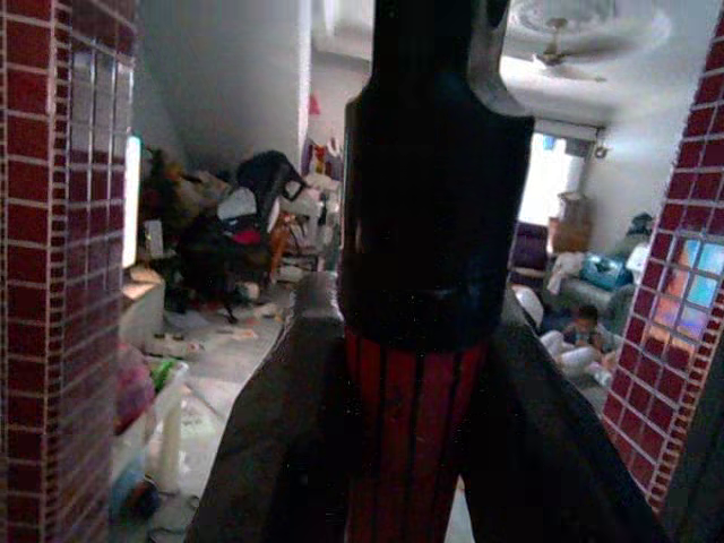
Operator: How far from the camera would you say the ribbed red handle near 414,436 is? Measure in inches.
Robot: About 2.6 inches
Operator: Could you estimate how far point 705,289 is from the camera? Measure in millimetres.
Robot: About 649 millimetres
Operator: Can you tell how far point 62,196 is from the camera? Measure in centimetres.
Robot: About 50.7 centimetres
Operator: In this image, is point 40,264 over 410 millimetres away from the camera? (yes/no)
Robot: Yes
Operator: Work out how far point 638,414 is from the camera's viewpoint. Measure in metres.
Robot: About 0.742 metres
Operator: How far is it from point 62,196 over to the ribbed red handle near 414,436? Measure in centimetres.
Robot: About 56.8 centimetres
